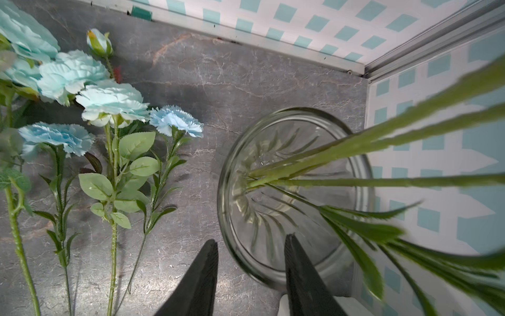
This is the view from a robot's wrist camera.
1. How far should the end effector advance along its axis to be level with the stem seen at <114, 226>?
11.9 centimetres
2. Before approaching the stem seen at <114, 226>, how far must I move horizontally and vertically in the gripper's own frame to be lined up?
19.4 centimetres left and 11.4 centimetres down
